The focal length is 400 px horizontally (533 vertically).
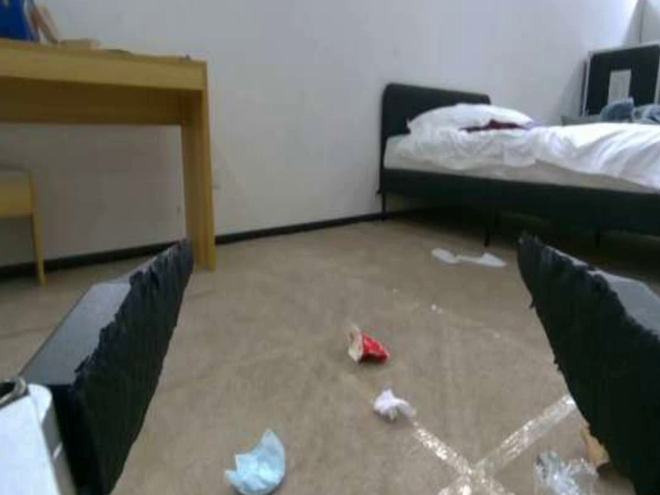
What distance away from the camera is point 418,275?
6.598 ft

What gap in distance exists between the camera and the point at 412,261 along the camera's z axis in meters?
2.22

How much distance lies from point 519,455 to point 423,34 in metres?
3.04

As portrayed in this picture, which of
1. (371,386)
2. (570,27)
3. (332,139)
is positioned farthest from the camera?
(570,27)

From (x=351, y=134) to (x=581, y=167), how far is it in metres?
1.53

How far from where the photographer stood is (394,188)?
10.426 ft

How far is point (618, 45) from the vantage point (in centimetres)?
550.5

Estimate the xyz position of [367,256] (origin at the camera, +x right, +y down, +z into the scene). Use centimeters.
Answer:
(21.8, 3.9, 232.5)

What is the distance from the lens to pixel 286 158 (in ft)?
9.00

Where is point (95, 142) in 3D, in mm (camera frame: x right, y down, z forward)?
(-1234, -416, 2098)

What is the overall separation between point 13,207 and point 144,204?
634mm

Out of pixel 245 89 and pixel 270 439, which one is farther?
pixel 245 89

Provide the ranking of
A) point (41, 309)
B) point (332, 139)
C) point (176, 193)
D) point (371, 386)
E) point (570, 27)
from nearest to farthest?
point (371, 386) < point (41, 309) < point (176, 193) < point (332, 139) < point (570, 27)

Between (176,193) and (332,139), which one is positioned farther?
(332,139)

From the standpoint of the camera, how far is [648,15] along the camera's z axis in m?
5.44

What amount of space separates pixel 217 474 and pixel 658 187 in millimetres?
2026

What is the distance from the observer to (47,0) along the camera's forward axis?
6.201ft

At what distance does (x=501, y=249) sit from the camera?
7.880 feet

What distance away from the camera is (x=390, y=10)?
3141 mm

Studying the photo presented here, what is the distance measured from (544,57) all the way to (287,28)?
10.709 ft

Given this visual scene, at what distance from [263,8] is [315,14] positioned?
39.5 cm

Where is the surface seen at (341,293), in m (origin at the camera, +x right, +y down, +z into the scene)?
(0.051, 0.152, 1.772)

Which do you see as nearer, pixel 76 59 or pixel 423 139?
pixel 76 59
